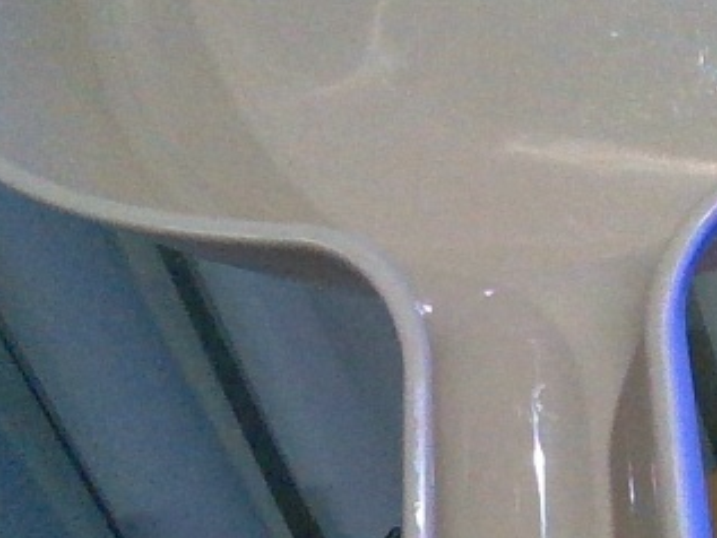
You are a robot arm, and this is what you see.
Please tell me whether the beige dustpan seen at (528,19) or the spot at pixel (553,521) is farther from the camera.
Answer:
the beige dustpan seen at (528,19)
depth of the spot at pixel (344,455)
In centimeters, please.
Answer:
71.0 centimeters from the camera.
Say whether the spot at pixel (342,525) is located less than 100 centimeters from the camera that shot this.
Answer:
Yes
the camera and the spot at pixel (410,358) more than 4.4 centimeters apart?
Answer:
Yes
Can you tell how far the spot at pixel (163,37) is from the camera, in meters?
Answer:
That's 0.208 meters.
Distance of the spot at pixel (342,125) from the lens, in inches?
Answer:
About 7.3 inches.
